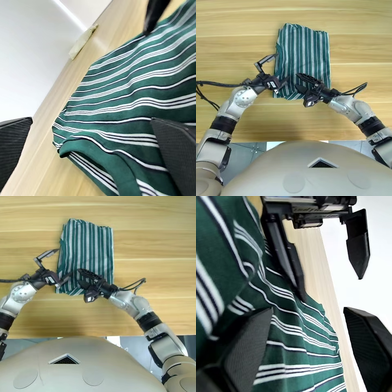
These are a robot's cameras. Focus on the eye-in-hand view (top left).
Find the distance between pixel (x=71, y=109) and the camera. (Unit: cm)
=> approx. 29.3 cm
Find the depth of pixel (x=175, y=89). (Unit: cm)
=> approx. 12.1 cm
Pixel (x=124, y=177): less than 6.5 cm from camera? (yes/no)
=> no
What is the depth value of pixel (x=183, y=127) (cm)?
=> approx. 6.7 cm
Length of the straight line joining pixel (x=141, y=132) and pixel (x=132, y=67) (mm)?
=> approx. 111 mm
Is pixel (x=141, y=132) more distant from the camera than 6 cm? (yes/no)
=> yes
